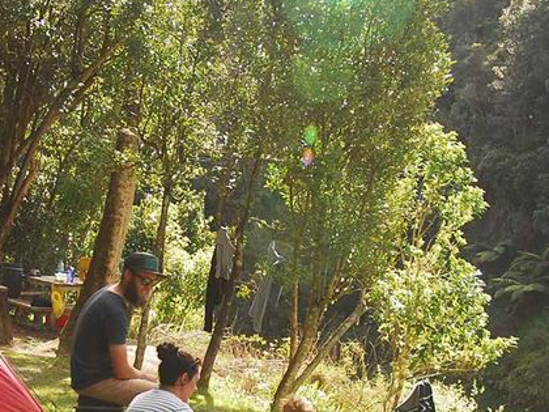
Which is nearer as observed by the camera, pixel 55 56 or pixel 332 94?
pixel 332 94

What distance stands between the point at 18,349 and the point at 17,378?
7772 millimetres

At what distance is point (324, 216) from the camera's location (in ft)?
39.5

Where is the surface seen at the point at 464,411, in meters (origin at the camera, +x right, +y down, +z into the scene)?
(2.61, 2.81, 16.01)

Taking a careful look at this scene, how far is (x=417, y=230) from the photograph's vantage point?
575 inches

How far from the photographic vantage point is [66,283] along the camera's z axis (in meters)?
18.3

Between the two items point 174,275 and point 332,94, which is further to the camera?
point 174,275

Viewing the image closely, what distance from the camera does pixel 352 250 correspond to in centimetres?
1199

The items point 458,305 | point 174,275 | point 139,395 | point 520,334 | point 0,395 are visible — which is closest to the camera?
point 139,395

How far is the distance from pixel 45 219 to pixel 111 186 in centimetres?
958

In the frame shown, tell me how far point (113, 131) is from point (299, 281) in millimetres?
2599

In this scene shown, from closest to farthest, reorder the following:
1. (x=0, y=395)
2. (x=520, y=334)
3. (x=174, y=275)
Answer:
(x=0, y=395), (x=174, y=275), (x=520, y=334)

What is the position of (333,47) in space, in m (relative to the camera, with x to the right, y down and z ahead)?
(0.60, -1.60, 11.93)

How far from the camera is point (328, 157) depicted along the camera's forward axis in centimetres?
1187

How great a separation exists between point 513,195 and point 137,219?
17.7 metres

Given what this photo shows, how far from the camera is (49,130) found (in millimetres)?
17496

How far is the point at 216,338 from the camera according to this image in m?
13.0

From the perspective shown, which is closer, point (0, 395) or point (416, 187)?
point (0, 395)

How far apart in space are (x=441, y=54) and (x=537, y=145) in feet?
87.2

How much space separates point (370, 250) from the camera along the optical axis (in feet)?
39.9

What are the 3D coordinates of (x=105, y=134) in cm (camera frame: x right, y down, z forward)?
(-183, -78, 1303)

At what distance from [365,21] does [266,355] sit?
9.10m

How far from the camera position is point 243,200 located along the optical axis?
41.1ft
